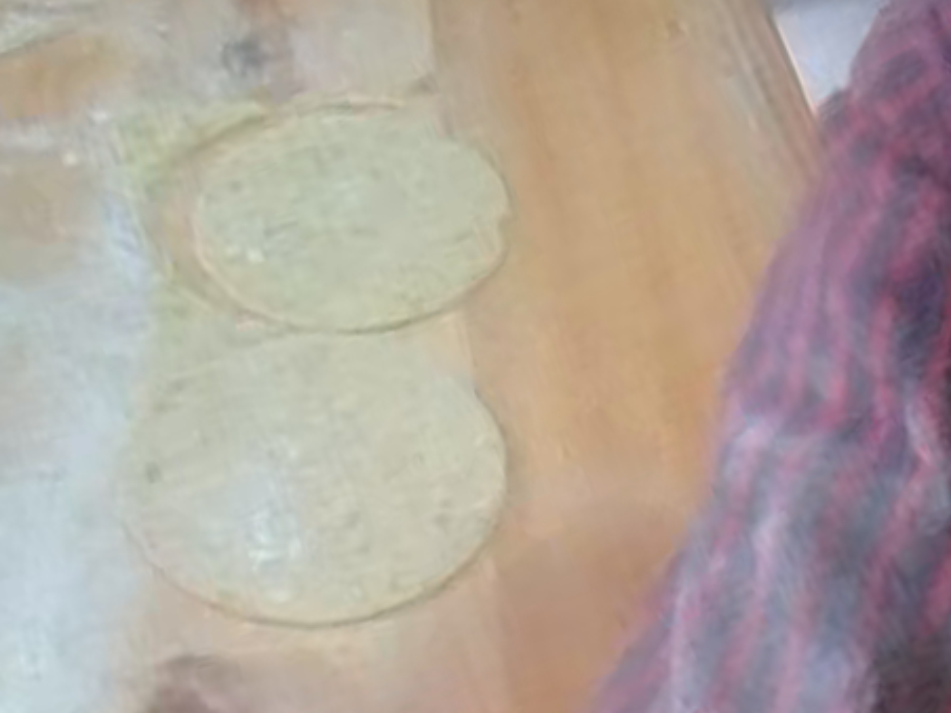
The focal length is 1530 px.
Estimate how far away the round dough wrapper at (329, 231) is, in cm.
66.0
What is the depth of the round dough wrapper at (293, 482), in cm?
55.9
